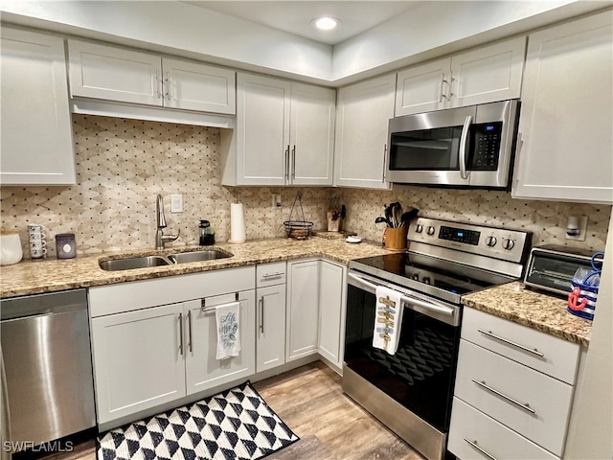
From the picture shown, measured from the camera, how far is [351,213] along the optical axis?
10.6 ft

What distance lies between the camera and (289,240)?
291 cm

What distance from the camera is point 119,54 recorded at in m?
1.99

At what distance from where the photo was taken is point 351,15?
2.16 m

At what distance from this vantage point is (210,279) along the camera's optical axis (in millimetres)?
2113

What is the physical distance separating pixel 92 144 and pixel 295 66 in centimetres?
143

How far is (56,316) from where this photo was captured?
5.57ft

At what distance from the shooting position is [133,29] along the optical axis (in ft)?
6.27

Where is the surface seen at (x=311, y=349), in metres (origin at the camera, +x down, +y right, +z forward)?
(0.89, 0.04, 2.63)

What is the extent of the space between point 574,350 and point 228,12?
96.7 inches

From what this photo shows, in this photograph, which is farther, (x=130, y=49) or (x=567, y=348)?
(x=130, y=49)

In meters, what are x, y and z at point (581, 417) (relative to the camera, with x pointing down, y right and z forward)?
(0.42, 0.61, 0.78)

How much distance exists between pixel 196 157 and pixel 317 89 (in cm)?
107

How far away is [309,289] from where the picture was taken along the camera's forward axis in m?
2.54

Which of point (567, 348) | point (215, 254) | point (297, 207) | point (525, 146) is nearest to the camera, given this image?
point (567, 348)

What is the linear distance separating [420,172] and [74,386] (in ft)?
7.36

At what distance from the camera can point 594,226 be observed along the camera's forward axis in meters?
1.77

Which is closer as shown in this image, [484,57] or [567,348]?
[567,348]

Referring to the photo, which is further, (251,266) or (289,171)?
(289,171)

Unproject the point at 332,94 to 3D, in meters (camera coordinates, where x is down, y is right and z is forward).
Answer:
(-1.10, 0.21, 2.86)

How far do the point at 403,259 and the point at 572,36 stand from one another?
142cm

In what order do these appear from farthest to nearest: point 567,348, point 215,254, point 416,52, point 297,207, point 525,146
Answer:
point 297,207 > point 215,254 > point 416,52 > point 525,146 > point 567,348

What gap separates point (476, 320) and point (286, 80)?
2033 millimetres
